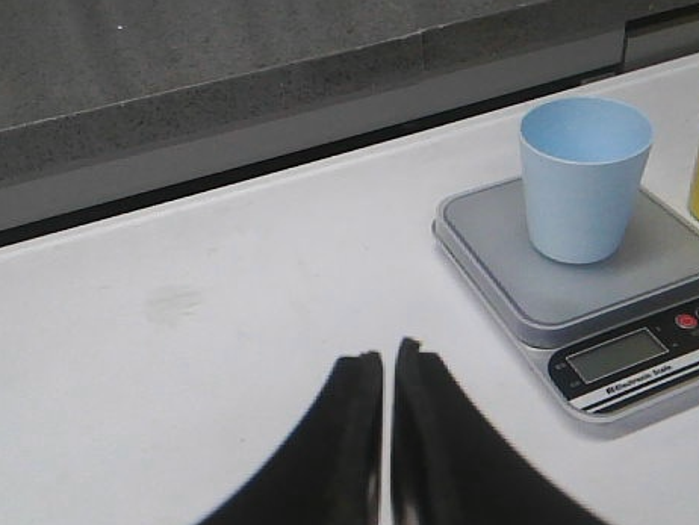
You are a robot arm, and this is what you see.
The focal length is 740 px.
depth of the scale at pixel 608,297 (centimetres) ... 43
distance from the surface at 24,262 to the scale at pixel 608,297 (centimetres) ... 43
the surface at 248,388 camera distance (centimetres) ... 46
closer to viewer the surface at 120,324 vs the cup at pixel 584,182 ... cup at pixel 584,182
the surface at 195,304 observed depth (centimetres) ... 52
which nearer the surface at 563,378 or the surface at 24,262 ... surface at 563,378
